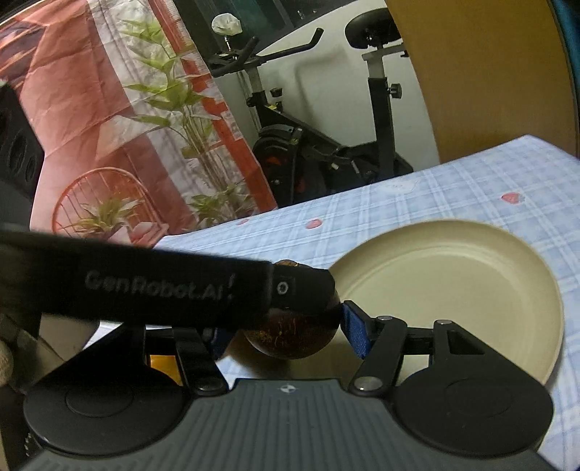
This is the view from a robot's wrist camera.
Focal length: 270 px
Distance of the point at (144, 79) from the lens? 81.6 centimetres
Which one is closer to the lens, the point at (167, 100) or the point at (480, 61), in this image? the point at (480, 61)
Estimate how far from the lens the point at (370, 203) is. 36.0 centimetres
Which one's nearer, the point at (468, 64) or the point at (250, 214)? the point at (468, 64)
Estimate how far from the lens the point at (220, 183) is. 110.9 centimetres
Estimate how far the point at (250, 214) lies from the point at (167, 100) in the physical scene. 62.1 centimetres
